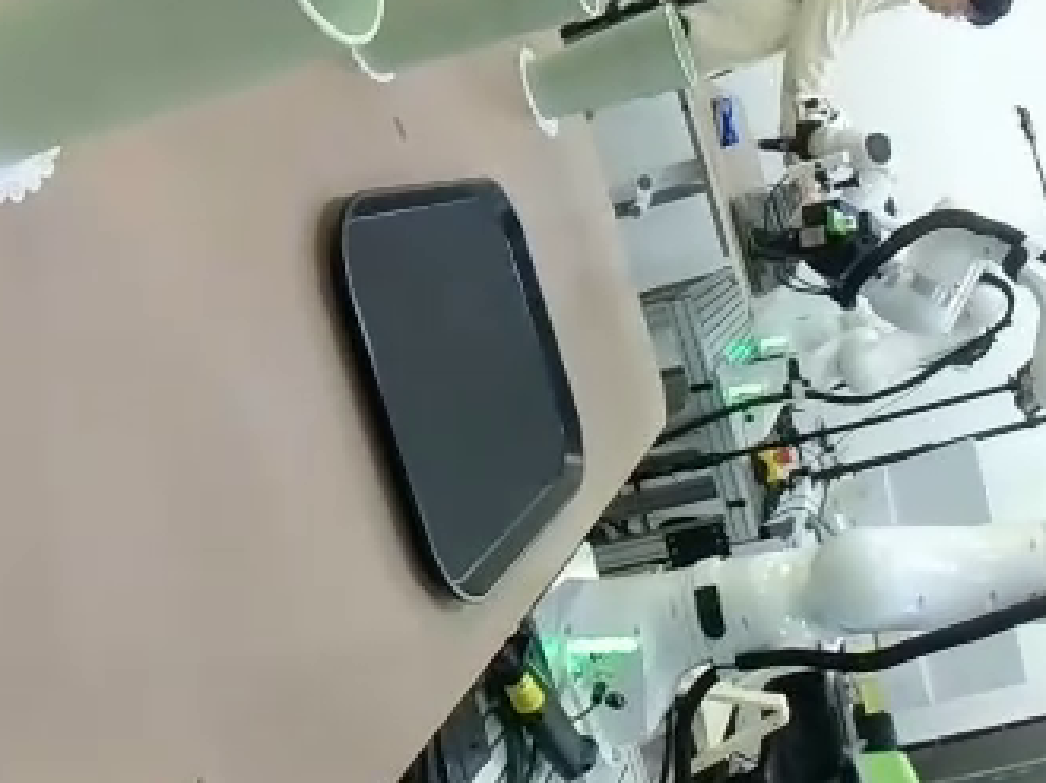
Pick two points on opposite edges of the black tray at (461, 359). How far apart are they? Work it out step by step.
Physical size ≈ 28.4 cm
Edges: (407, 190), (520, 549)
Size in the image = √((520 - 407)² + (549 - 190)²) = 376 px
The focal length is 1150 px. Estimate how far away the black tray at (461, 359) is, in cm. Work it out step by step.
Depth = focal length · physical size / size in the image = 1150 · 28.4 / 376 = 86.9 cm
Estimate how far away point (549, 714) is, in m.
1.051
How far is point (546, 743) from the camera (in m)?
1.058
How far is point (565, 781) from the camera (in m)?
1.157
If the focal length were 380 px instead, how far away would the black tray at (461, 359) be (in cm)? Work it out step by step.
Depth = focal length · physical size / size in the image = 380 · 28.4 / 376 = 28.7 cm
